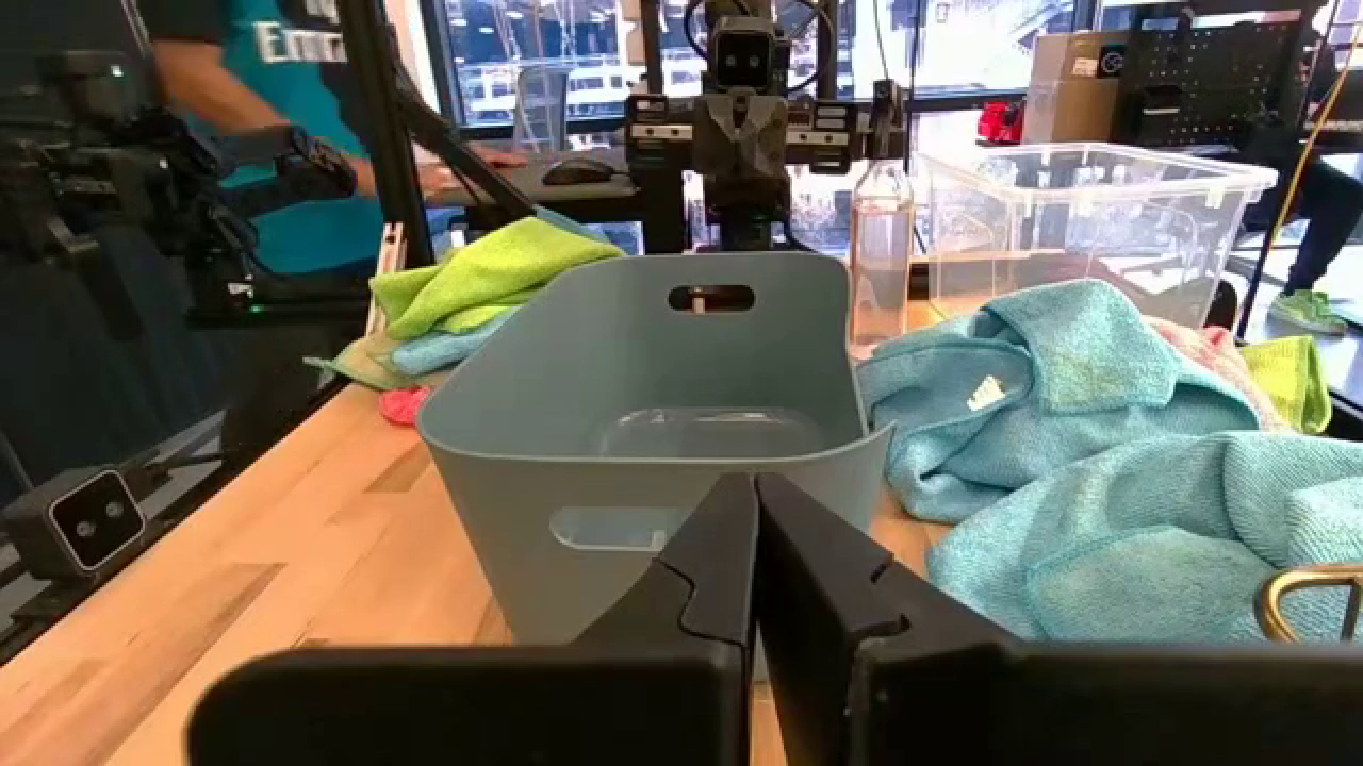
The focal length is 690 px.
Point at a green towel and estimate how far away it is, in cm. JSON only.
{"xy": [448, 296], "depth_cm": 57.2}
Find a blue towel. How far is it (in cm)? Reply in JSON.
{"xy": [437, 350], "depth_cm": 54.9}
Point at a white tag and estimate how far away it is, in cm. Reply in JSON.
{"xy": [987, 394], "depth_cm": 39.6}
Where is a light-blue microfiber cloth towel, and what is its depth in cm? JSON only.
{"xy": [1038, 381], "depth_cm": 37.4}
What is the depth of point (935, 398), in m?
0.424
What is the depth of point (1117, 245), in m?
0.486
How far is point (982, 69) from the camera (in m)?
3.323
